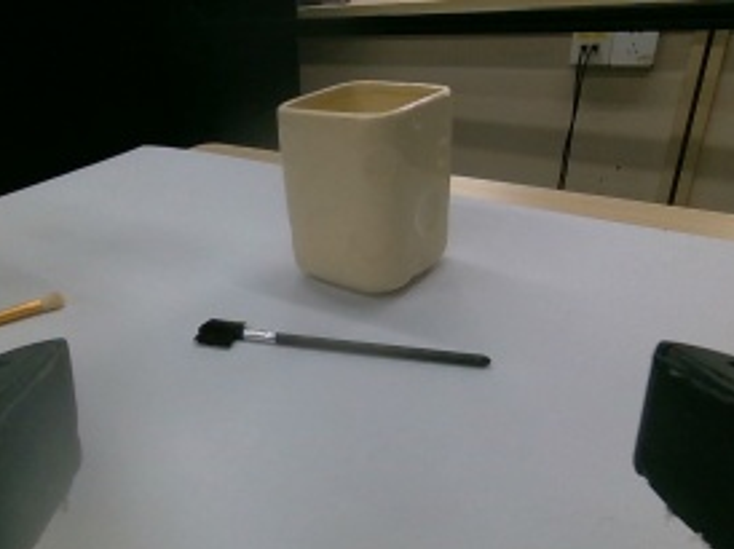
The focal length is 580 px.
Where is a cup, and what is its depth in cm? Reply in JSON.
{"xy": [365, 186], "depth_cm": 31.4}
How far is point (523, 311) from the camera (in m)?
0.327
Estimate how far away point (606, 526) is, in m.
0.206
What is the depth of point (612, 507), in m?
0.212
